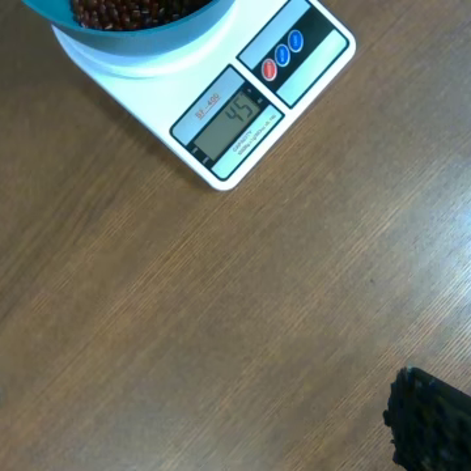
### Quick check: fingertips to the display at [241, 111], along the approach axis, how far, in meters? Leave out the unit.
0.248

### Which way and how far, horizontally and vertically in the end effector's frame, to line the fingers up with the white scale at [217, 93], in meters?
0.013 to the right and 0.030 up

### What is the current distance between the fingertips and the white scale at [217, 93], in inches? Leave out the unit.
10.0

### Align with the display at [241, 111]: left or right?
right

